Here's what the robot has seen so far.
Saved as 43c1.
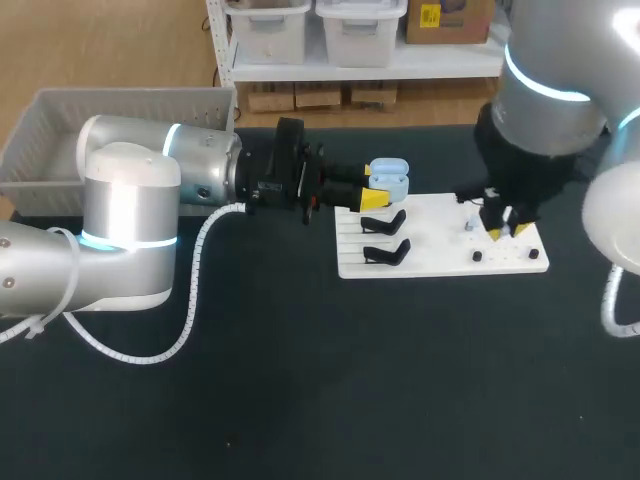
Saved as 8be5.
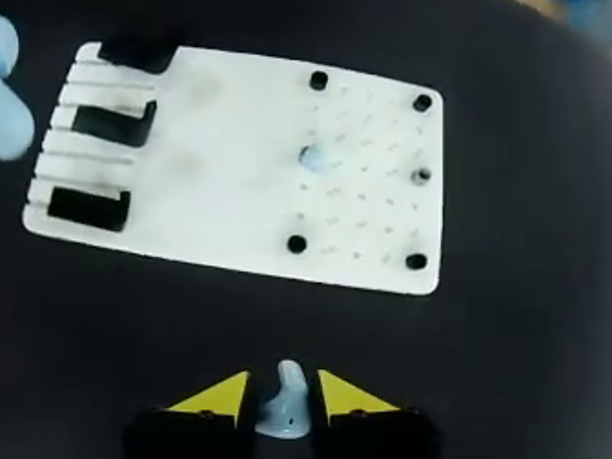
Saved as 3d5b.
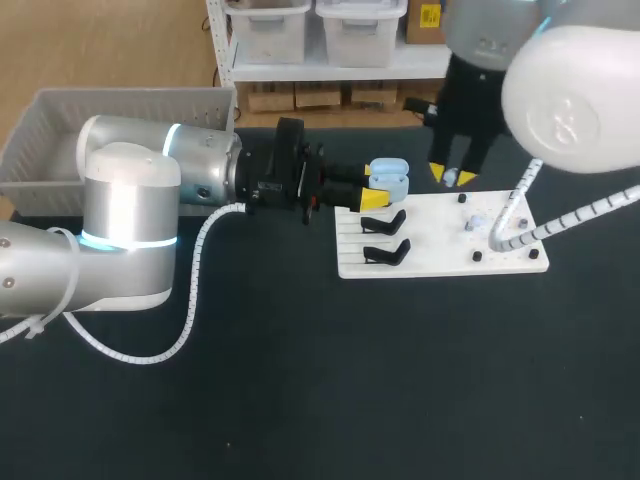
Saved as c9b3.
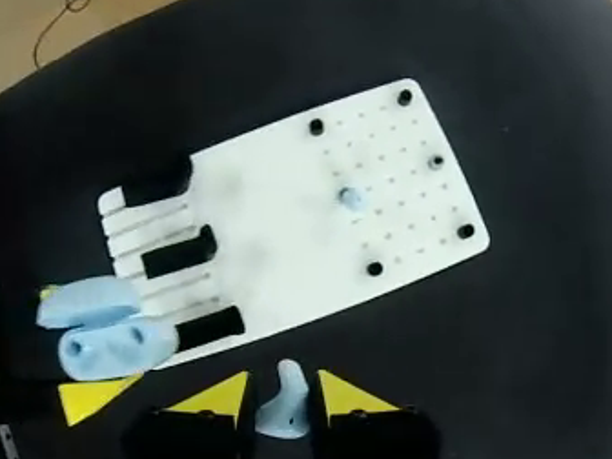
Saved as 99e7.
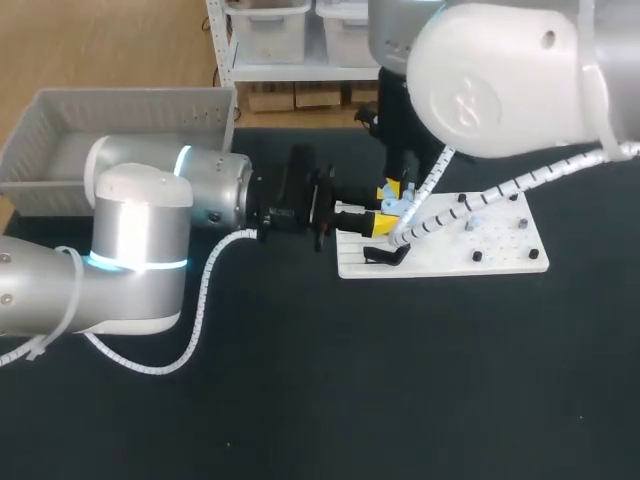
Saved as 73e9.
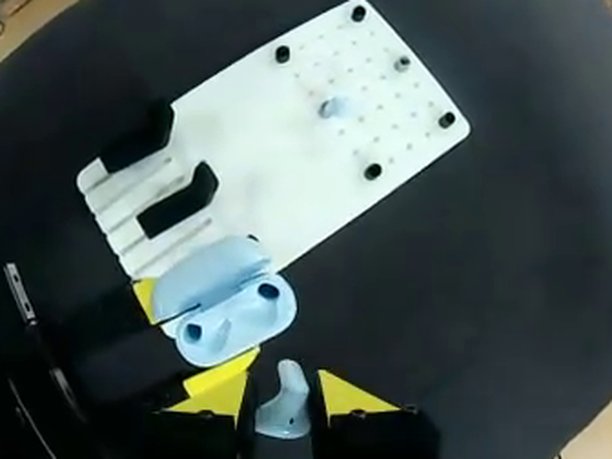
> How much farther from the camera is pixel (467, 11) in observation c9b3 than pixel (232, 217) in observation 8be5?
80 millimetres.
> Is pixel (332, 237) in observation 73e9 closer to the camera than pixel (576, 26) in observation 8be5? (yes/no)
Yes.
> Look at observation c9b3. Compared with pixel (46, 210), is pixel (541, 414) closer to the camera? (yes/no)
Yes.
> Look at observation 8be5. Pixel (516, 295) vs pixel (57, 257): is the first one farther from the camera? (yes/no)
Yes.
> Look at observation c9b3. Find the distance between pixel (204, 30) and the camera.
333 millimetres.
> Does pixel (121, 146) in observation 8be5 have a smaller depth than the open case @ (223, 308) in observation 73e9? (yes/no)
No.
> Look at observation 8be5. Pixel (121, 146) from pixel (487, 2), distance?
377 millimetres.
